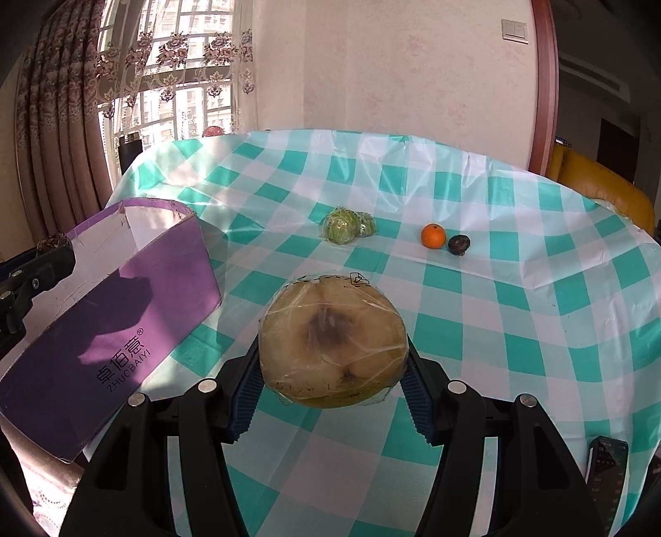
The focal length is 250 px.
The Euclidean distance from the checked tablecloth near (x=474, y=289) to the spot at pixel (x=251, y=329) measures 295 mm.
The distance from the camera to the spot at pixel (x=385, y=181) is 471 mm.
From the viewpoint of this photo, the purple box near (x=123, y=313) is 159 mm away.
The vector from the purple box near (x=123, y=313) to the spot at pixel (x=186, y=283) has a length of 78 mm.
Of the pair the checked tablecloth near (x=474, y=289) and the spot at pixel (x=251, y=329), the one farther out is the checked tablecloth near (x=474, y=289).
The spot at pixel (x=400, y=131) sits 846 mm from the camera.
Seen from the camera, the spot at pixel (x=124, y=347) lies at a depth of 163 mm.
